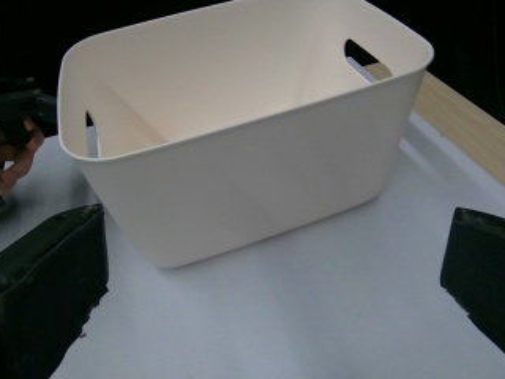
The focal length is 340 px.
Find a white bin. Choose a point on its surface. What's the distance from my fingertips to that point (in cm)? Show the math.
Where the fingertips would meet: at (266, 209), depth: about 11.2 cm
White bin: at (250, 130), depth: about 21.0 cm
Ahead = object depth - fingertip depth = 21.0 - 11.2 = 9.8 cm
Right of the fingertips: about -0.2 cm
Down from the fingertips: about -4.3 cm
Distance = sqrt(ahead^2 + right^2 + down^2) = sqrt(9.8^2 + (-0.2)^2 + (-4.3)^2) = 10.7 cm
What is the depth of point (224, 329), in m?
0.273
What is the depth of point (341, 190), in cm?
29.4
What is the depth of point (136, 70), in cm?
33.9
